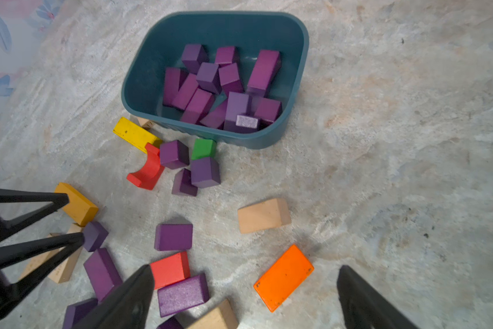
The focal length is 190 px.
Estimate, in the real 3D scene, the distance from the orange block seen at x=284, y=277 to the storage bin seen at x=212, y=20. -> 32.3 centimeters
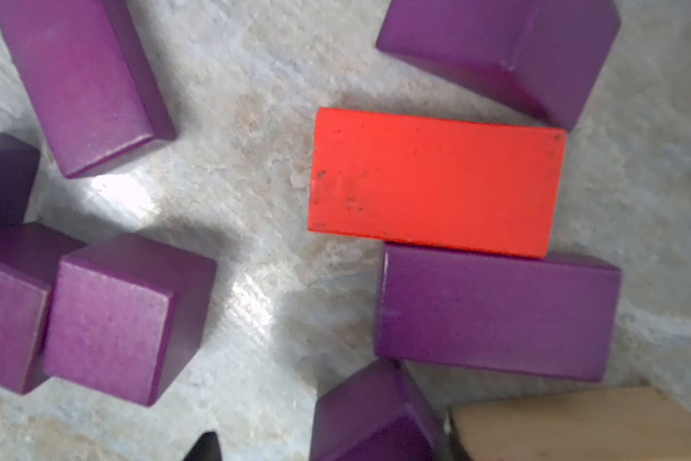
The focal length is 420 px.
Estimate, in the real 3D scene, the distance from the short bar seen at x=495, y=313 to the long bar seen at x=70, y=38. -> 12.3 centimeters
